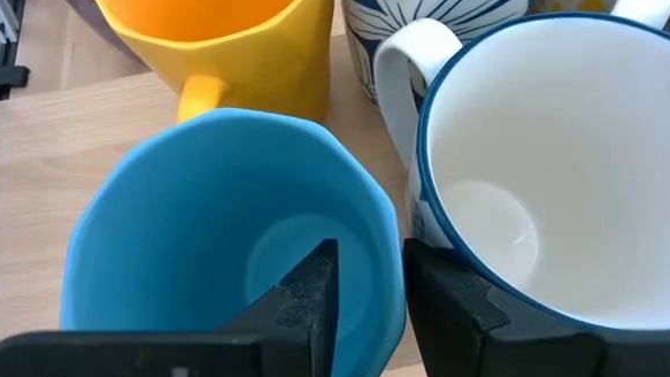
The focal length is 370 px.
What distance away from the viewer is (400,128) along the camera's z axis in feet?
0.52

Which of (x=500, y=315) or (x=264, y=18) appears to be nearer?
(x=500, y=315)

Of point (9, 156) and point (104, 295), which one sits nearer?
point (104, 295)

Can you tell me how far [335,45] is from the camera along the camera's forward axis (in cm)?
25.0

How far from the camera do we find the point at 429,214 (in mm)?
92

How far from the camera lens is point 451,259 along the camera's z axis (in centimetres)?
9.0

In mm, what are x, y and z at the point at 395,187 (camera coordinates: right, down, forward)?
(34, 0, 212)

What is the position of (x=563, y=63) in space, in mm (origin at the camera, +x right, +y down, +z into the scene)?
(69, -38, 111)

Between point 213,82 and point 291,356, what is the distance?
116 mm

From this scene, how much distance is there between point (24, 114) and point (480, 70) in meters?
0.27

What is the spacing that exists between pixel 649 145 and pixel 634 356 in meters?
0.10

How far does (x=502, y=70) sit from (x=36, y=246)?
245 mm

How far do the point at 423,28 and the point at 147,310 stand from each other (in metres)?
0.13

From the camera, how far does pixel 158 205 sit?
0.411ft

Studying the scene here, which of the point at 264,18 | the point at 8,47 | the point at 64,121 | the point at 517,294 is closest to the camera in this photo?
the point at 517,294

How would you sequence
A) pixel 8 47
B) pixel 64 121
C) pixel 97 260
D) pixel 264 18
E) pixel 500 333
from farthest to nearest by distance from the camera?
pixel 8 47 > pixel 64 121 > pixel 264 18 > pixel 97 260 > pixel 500 333

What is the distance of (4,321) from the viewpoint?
0.634 feet

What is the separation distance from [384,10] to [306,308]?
0.11m

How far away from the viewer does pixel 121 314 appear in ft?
0.37

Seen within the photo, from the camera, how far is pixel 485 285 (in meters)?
0.07

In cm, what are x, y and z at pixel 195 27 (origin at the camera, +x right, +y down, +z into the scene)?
(-7.2, -8.3, 19.3)

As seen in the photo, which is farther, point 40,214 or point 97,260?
point 40,214

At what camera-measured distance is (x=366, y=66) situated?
178mm
